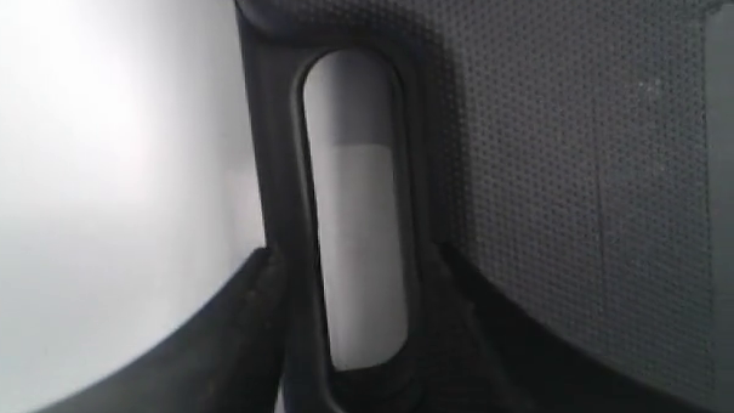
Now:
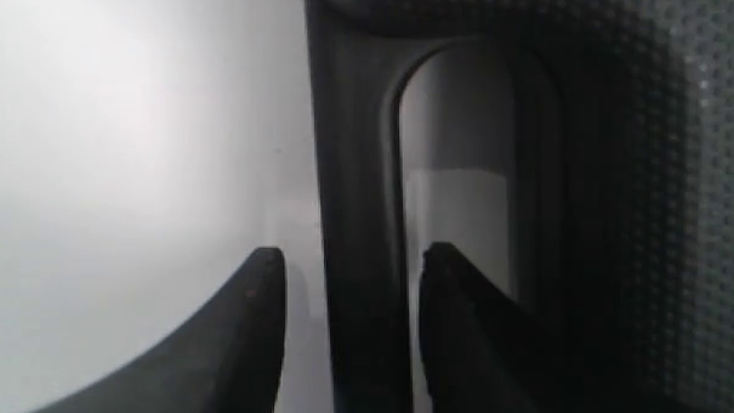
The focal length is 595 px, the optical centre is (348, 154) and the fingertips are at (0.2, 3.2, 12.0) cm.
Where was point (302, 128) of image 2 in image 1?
[241, 119]
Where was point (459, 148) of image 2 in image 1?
[355, 127]
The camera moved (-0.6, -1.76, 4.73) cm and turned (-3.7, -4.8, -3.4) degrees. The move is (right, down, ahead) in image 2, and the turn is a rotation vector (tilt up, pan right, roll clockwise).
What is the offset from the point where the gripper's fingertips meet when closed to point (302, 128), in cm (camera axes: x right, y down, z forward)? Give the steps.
Same point in image 1: (241, 119)
Lens distortion: small
Corrected for the turn = (241, 119) rotated by (3.7, 4.8, 3.4) degrees = (295, 76)
Parallax in y = 76 − 128 = -52 px
Pixels from centre = 76 − 154 = -78 px
Depth = (focal length × move down − pixels from centre × move ahead) / parallax = (595 × (-1.76) − (-78) × 4.73) / (-52) = (-1047.2 − (-368.94)) / (-52) = -678.26 / (-52) = 13.0 cm
Right of the camera = (x − centre x) × depth / focal length = (302 − 348) × 13.0 / 595 = -1.0 cm
Down from the camera = (y − centre y) × depth / focal length = (128 − 154) × 13.0 / 595 = -0.6 cm
From the fingertips = (right, down, depth) − fingertips = (-1.0, -0.6, 13.0) − (0.2, 3.2, 12.0) = (-1.2, -3.8, 1.0) cm
Between the fingers? no
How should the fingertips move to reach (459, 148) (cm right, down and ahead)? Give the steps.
Same point in image 1: (355, 127)
Lens distortion: small
Corrected for the turn = (355, 127) rotated by (3.7, 4.8, 3.4) degrees = (408, 90)
Parallax in y = 90 − 148 = -58 px
Pixels from centre = 90 − 154 = -64 px
Depth = (focal length × move down − pixels from centre × move ahead) / parallax = (595 × (-1.76) − (-64) × 4.73) / (-58) = (-1047.2 − (-302.72)) / (-58) = -744.48 / (-58) = 12.8 cm
Right of the camera = (x − centre x) × depth / focal length = (459 − 348) × 12.8 / 595 = 2.4 cm
Down from the camera = (y − centre y) × depth / focal length = (148 − 154) × 12.8 / 595 = -0.1 cm
From the fingertips = (right, down, depth) − fingertips = (2.4, -0.1, 12.8) − (0.2, 3.2, 12.0) = (2.2, -3.3, 0.8) cm
Between the fingers? no
